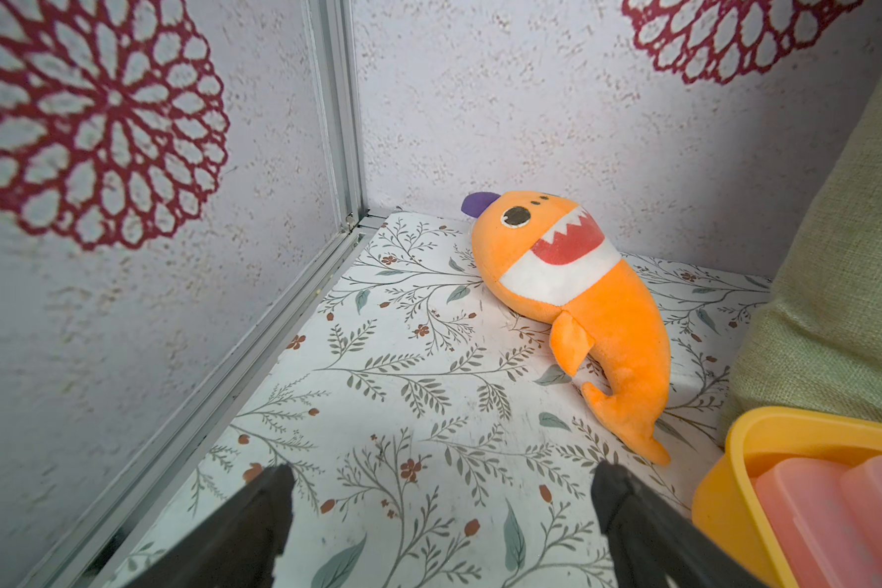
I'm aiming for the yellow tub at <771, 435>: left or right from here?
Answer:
Right
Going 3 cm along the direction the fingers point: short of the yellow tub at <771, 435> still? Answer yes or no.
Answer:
Yes
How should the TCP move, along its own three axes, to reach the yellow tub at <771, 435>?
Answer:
Right by 17.2 cm / down by 5.6 cm / forward by 6.5 cm
